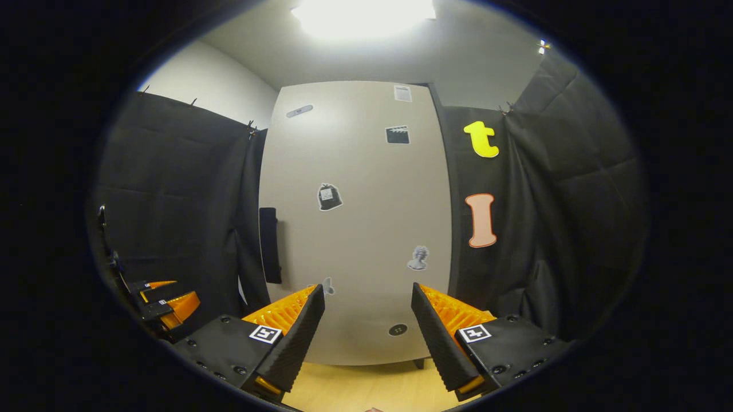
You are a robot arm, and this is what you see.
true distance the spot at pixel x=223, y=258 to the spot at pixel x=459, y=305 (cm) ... 127.1
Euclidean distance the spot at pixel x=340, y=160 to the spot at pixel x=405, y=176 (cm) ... 11.9
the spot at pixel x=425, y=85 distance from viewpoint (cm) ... 33.0
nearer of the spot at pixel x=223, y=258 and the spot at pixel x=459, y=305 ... spot at pixel x=459, y=305
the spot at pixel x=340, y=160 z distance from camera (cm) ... 30.8
